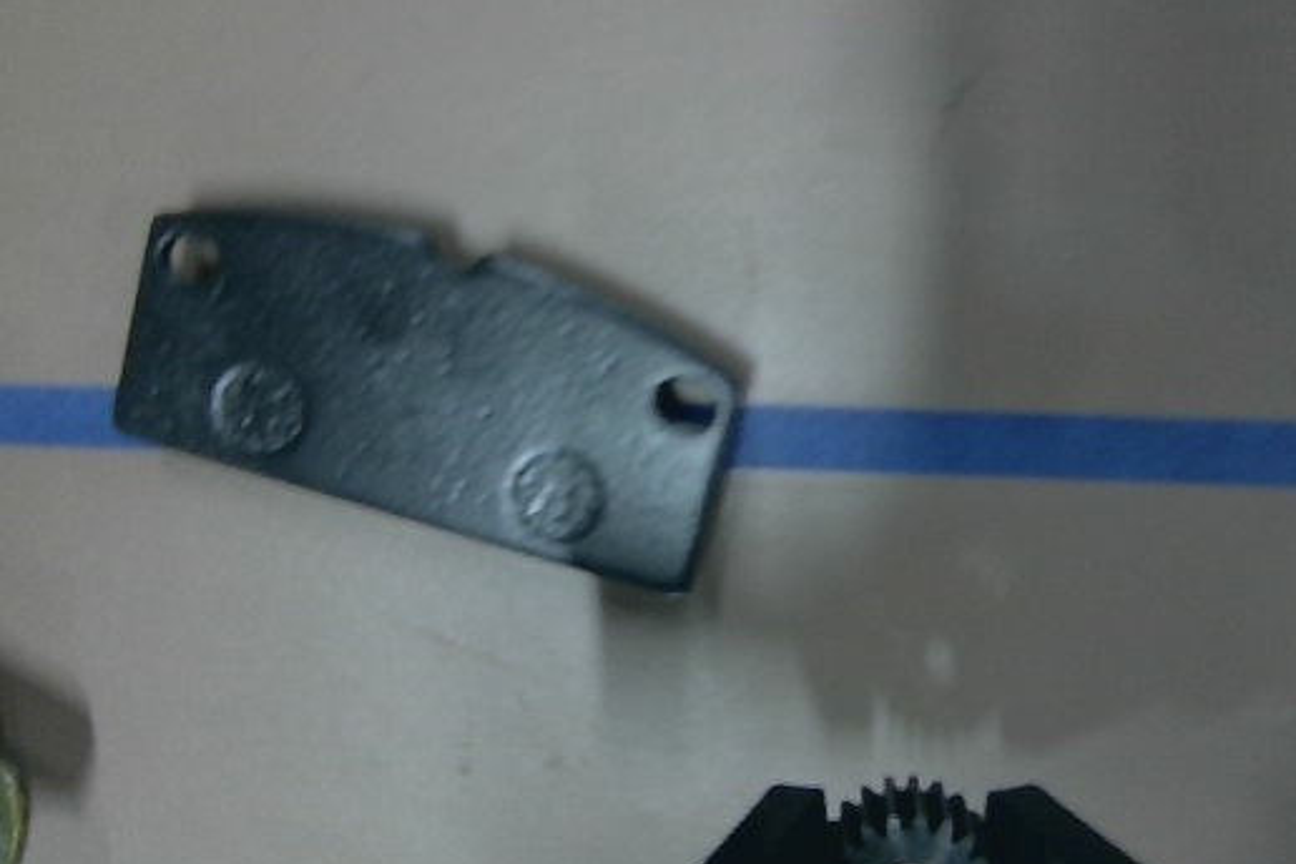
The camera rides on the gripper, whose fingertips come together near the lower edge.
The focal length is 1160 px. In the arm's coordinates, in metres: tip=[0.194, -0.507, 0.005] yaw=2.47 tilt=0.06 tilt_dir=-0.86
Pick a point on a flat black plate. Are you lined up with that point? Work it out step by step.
Flat black plate: pixel (430, 403)
Going straight down, the gripper lands at: (898, 768)
Gap right in the image: about -0.067 m
Gap up in the image: about 0.060 m
Image right, in the arm's axes = (cos(yaw), sin(yaw)) = (cos(2.47), sin(2.47)) = (-0.783, 0.622)
Image up, in the arm's axes = (-sin(yaw), cos(yaw)) = (-0.622, -0.783)
Move = gap right * image right + gap up * image up = -0.067 * (-0.783, 0.622) + 0.060 * (-0.622, -0.783) = (0.015, -0.089) m
Target = tip + move = (0.194, -0.507) + (0.015, -0.089) = (0.209, -0.596) m
Distance to move = sqrt(0.015^2 + (-0.089)^2) = 0.090 m
Lined up (within 0.02 m)? 0.090 >= 0.02, so no
